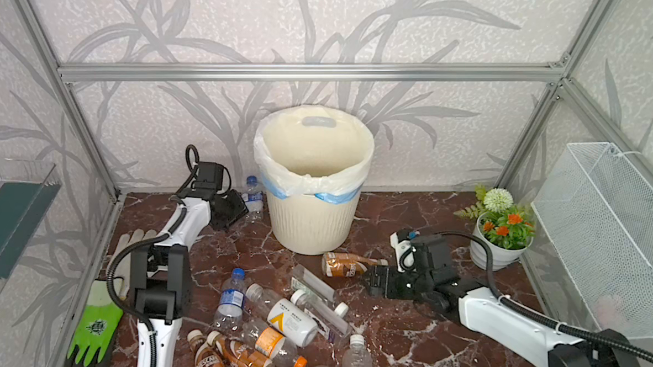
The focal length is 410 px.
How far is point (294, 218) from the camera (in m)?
0.971
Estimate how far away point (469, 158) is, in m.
1.212
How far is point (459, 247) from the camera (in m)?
1.107
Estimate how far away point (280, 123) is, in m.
1.007
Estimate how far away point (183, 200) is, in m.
0.835
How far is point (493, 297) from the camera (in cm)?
61.8
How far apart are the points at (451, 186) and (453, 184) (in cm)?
1.1
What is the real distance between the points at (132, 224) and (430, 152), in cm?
89.0
